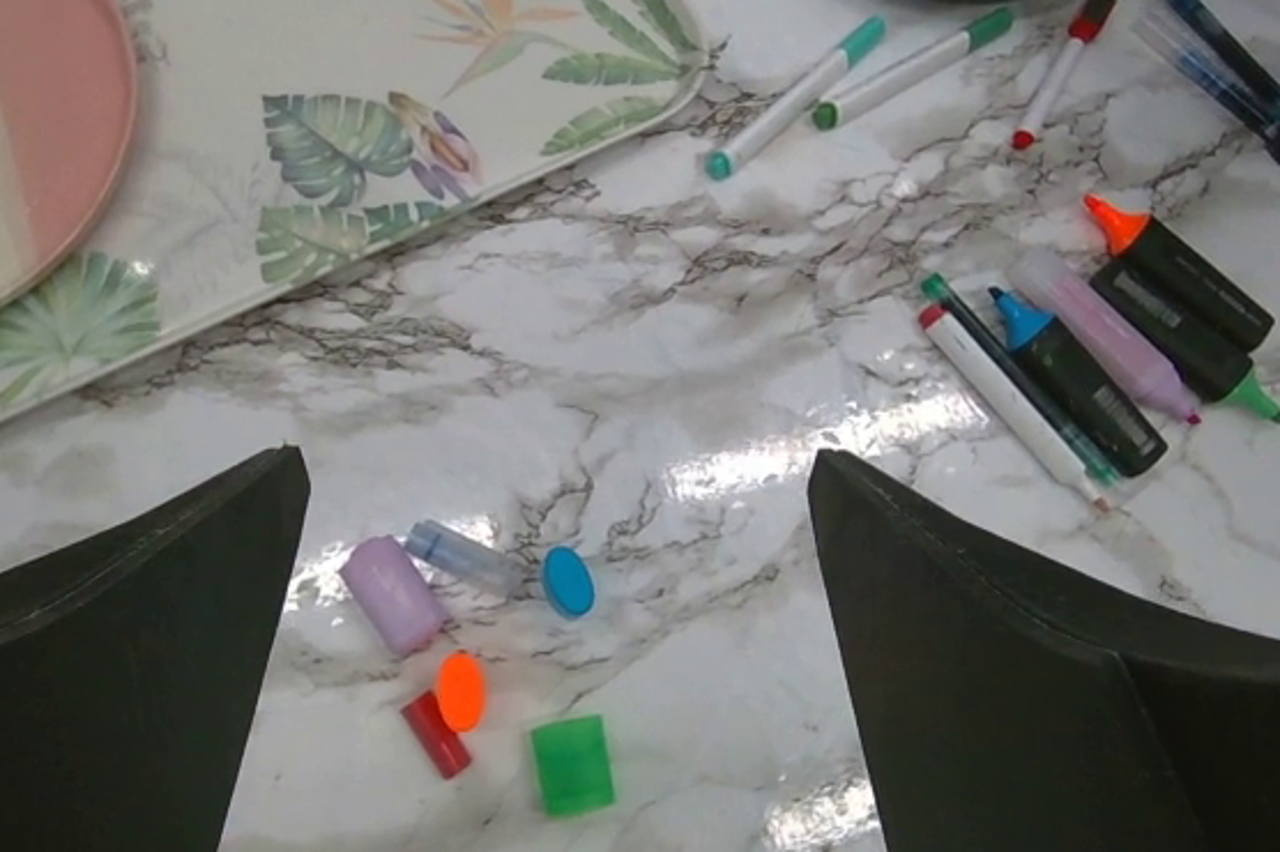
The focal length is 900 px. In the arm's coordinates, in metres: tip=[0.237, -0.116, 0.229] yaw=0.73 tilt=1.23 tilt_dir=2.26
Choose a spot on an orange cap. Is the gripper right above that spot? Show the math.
Orange cap: pixel (459, 680)
Going straight down, the gripper lands at: (529, 595)
Offset right in the picture ≈ -0.024 m
Offset up in the picture ≈ -0.031 m
Picture right, in the arm's axes = (cos(yaw), sin(yaw)) = (cos(0.73), sin(0.73)) = (0.745, 0.667)
Picture up, in the arm's axes = (-sin(yaw), cos(yaw)) = (-0.667, 0.745)
Move = offset right * picture right + offset up * picture up = -0.024 * (0.745, 0.667) + (-0.031) * (-0.667, 0.745) = (0.003, -0.039) m
Target = tip + move = (0.237, -0.116) + (0.003, -0.039) = (0.240, -0.155) m
Length of the move = sqrt(0.003^2 + (-0.039)^2) = 0.039 m
Lined up (within 0.02 m)? 0.039 >= 0.02, so no
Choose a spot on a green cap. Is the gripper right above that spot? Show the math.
Green cap: pixel (572, 754)
Going straight down, the gripper lands at: (529, 595)
Offset right in the picture ≈ 0.017 m
Offset up in the picture ≈ -0.056 m
Picture right, in the arm's axes = (cos(yaw), sin(yaw)) = (cos(0.73), sin(0.73)) = (0.745, 0.667)
Picture up, in the arm's axes = (-sin(yaw), cos(yaw)) = (-0.667, 0.745)
Move = offset right * picture right + offset up * picture up = 0.017 * (0.745, 0.667) + (-0.056) * (-0.667, 0.745) = (0.050, -0.030) m
Target = tip + move = (0.237, -0.116) + (0.050, -0.030) = (0.287, -0.146) m
Length of the move = sqrt(0.050^2 + (-0.030)^2) = 0.058 m
Lined up (within 0.02 m)? 0.058 >= 0.02, so no
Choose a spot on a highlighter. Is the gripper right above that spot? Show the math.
Highlighter: pixel (1046, 351)
Going straight down, the gripper lands at: (529, 595)
Offset right in the picture ≈ 0.219 m
Offset up in the picture ≈ 0.099 m
Picture right, in the arm's axes = (cos(yaw), sin(yaw)) = (cos(0.73), sin(0.73)) = (0.745, 0.667)
Picture up, in the arm's axes = (-sin(yaw), cos(yaw)) = (-0.667, 0.745)
Move = offset right * picture right + offset up * picture up = 0.219 * (0.745, 0.667) + 0.099 * (-0.667, 0.745) = (0.097, 0.220) m
Target = tip + move = (0.237, -0.116) + (0.097, 0.220) = (0.334, 0.104) m
Length of the move = sqrt(0.097^2 + 0.220^2) = 0.240 m
Lined up (within 0.02 m)? 0.240 >= 0.02, so no
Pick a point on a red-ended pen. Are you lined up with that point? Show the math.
Red-ended pen: pixel (1099, 5)
Going straight down, the gripper lands at: (529, 595)
Offset right in the picture ≈ 0.283 m
Offset up in the picture ≈ 0.288 m
Picture right, in the arm's axes = (cos(yaw), sin(yaw)) = (cos(0.73), sin(0.73)) = (0.745, 0.667)
Picture up, in the arm's axes = (-sin(yaw), cos(yaw)) = (-0.667, 0.745)
Move = offset right * picture right + offset up * picture up = 0.283 * (0.745, 0.667) + 0.288 * (-0.667, 0.745) = (0.019, 0.403) m
Target = tip + move = (0.237, -0.116) + (0.019, 0.403) = (0.256, 0.287) m
Length of the move = sqrt(0.019^2 + 0.403^2) = 0.403 m
Lined up (within 0.02 m)? 0.403 >= 0.02, so no
